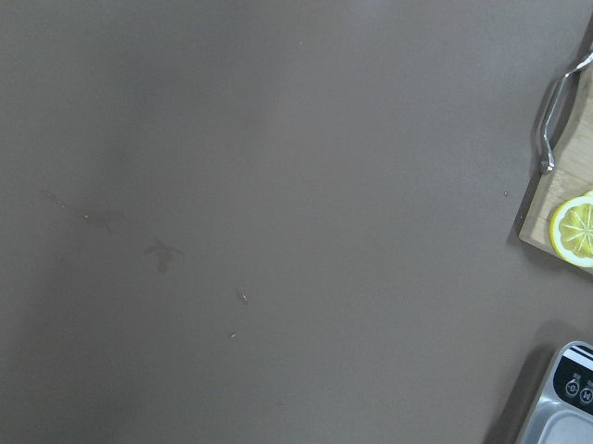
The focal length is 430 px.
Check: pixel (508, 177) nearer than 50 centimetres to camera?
Yes
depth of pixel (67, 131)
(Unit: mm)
326 millimetres, roughly.
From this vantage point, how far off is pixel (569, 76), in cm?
It's roughly 38.0 centimetres from the lens.
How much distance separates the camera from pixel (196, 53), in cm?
34.0 centimetres.
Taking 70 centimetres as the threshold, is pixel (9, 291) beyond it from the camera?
No
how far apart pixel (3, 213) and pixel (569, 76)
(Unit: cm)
Around 47.9 centimetres, point to point.
